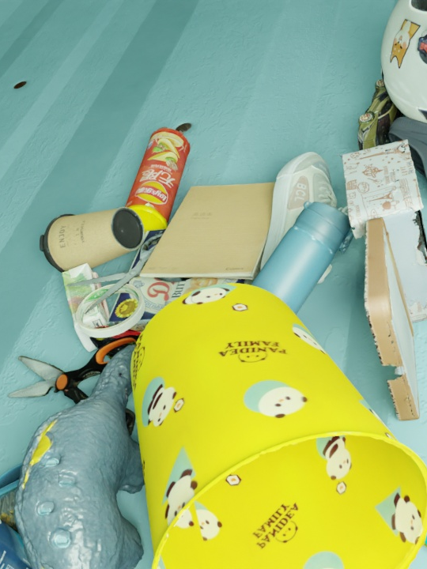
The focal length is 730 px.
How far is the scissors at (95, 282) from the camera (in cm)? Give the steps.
Edges: (65, 290), (166, 234)
True size parallel to the image plane ~ 15.0 cm
Size in the image = sqrt((166 - 65)**2 + (290 - 234)**2) = 115 px
Distance = focal length * true size / size in the image = 730 * 15.0 / 115 = 95.2 cm
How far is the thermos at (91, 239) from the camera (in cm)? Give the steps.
Edges: (39, 246), (143, 230)
True size parallel to the image plane ~ 14.9 cm
Size in the image = sqrt((143 - 39)**2 + (246 - 230)**2) = 105 px
Distance = focal length * true size / size in the image = 730 * 14.9 / 105 = 103.6 cm
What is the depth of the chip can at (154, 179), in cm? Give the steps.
Edges: (179, 125), (145, 235)
True size parallel to the image plane ~ 17.9 cm
Size in the image = sqrt((179 - 145)**2 + (235 - 125)**2) = 115 px
Distance = focal length * true size / size in the image = 730 * 17.9 / 115 = 113.6 cm
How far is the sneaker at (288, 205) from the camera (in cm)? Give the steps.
Edges: (315, 152), (260, 267)
True size parallel to the image plane ~ 16.6 cm
Size in the image = sqrt((315 - 260)**2 + (267 - 152)**2) = 127 px
Distance = focal length * true size / size in the image = 730 * 16.6 / 127 = 95.4 cm
